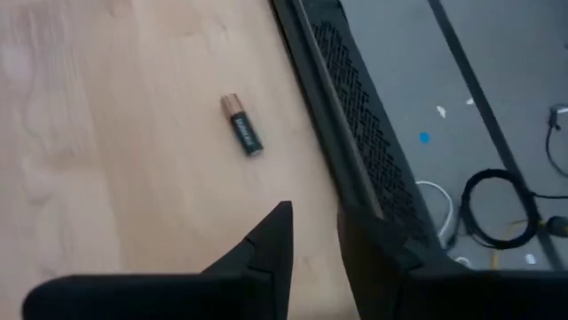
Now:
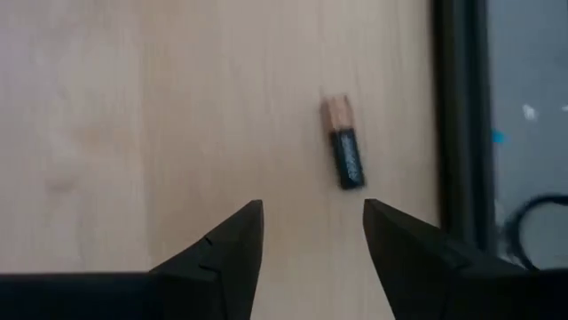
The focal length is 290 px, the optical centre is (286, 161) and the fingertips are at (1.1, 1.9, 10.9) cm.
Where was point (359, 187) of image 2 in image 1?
[260, 150]
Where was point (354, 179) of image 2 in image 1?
[252, 145]
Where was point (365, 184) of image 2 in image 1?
[263, 147]
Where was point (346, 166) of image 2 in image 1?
[244, 138]
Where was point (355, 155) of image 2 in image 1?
[249, 129]
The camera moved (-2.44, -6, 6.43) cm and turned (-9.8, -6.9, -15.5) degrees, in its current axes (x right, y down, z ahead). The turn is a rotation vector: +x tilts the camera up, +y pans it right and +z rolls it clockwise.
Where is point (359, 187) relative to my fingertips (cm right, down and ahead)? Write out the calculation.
In image 1: (260, 150)
Lens distortion: small
With the camera's turn undone = (260, 150) rotated by (9.8, 6.9, 15.5) degrees = (305, 98)
Disparity in y = 98 - 187 = -89 px
Pixels from centre = 98 - 161 = -63 px
Depth = (focal length * move down - pixels from centre * move ahead) / disparity = (290 * (-6) - (-63) * 6.43) / (-89) = (-1740 - (-405.09)) / (-89) = -1334.91 / (-89) = 15.0 cm
Right of the camera = (x - centre x) * depth / focal length = (359 - 286) * 15.0 / 290 = 3.8 cm
Down from the camera = (y - centre y) * depth / focal length = (187 - 161) * 15.0 / 290 = 1.3 cm
From the fingertips = (right, down, depth) - fingertips = (3.8, 1.3, 15.0) - (1.1, 1.9, 10.9) = (2.7, -0.6, 4.1) cm
Between the fingers? no
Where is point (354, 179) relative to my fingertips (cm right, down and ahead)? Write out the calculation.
In image 1: (252, 145)
Lens distortion: small
With the camera's turn undone = (252, 145) rotated by (9.8, 6.9, 15.5) degrees = (299, 91)
Disparity in y = 91 - 179 = -88 px
Pixels from centre = 91 - 161 = -70 px
Depth = (focal length * move down - pixels from centre * move ahead) / disparity = (290 * (-6) - (-70) * 6.43) / (-88) = (-1740 - (-450.1)) / (-88) = -1289.9 / (-88) = 14.7 cm
Right of the camera = (x - centre x) * depth / focal length = (354 - 286) * 14.7 / 290 = 3.4 cm
Down from the camera = (y - centre y) * depth / focal length = (179 - 161) * 14.7 / 290 = 0.9 cm
From the fingertips = (right, down, depth) - fingertips = (3.4, 0.9, 14.7) - (1.1, 1.9, 10.9) = (2.3, -1.0, 3.8) cm
Between the fingers? no
